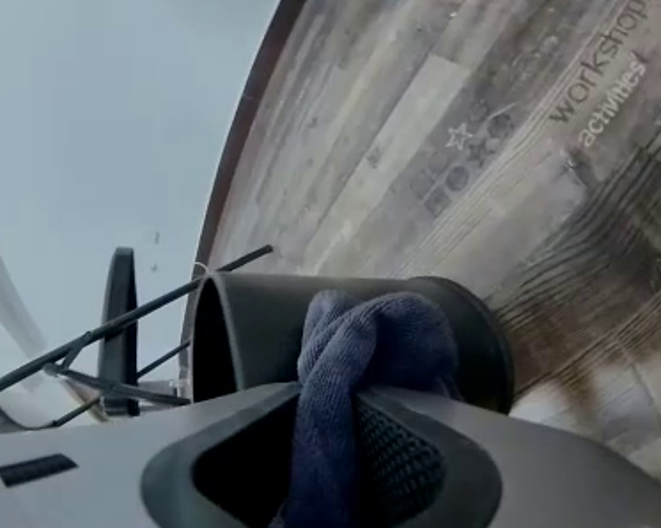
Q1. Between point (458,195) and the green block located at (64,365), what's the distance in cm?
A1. not in this picture

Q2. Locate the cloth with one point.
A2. (357,344)

